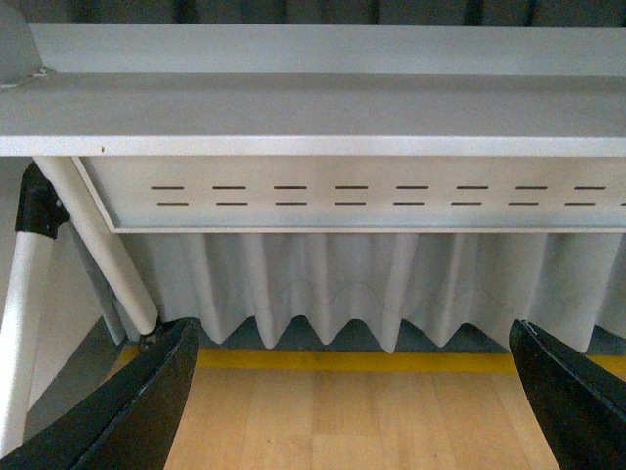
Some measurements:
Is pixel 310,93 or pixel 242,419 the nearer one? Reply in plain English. Pixel 310,93, it seems.
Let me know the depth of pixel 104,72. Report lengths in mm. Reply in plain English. I'd say 520 mm.
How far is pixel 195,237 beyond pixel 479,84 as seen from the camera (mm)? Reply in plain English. Around 138 mm deeper.
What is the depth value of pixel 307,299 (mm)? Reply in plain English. The camera is 759 mm from pixel 307,299.
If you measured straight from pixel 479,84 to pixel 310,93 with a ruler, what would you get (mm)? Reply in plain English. Roughly 222 mm.
